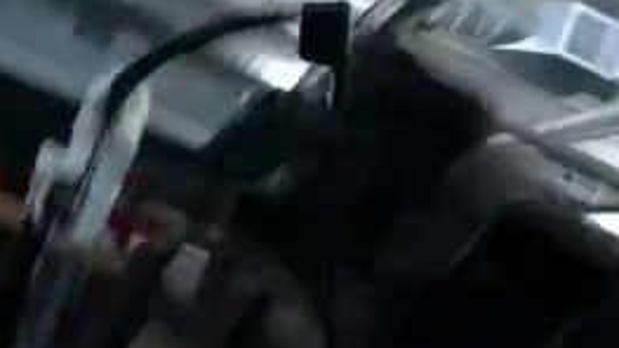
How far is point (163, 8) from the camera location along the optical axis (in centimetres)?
472.6

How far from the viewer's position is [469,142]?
0.860 feet

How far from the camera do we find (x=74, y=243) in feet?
8.332

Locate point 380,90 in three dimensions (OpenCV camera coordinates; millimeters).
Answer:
(23, -27, 262)

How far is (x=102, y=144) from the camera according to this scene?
2.568 metres

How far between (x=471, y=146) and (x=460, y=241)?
49mm

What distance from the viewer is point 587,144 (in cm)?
468.6

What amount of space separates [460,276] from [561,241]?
0.028 m

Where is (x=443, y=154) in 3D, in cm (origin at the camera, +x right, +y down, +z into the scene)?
(4.4, -0.6, 25.8)

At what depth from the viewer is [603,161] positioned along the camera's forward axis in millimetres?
4586

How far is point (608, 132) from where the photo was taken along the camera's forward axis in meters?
4.560

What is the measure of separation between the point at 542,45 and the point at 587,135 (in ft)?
2.830

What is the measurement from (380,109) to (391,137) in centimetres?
1.1

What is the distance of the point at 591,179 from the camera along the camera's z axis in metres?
4.665

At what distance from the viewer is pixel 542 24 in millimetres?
4072

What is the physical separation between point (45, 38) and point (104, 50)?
0.343m

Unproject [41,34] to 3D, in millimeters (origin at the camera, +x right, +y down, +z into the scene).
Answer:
(-1579, -813, 4489)
